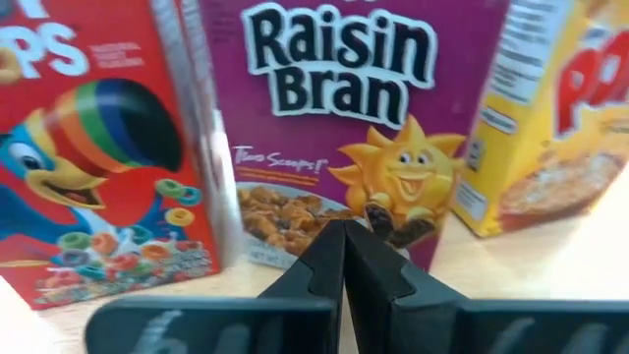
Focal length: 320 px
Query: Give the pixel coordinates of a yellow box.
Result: 559,108
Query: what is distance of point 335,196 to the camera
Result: 10.7 cm
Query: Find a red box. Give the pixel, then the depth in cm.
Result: 98,147, 9.4 cm
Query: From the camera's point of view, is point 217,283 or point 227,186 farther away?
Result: Point 227,186
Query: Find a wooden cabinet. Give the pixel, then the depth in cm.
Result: This photo doesn't show any wooden cabinet.
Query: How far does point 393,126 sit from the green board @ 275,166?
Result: I don't see any green board in this image.
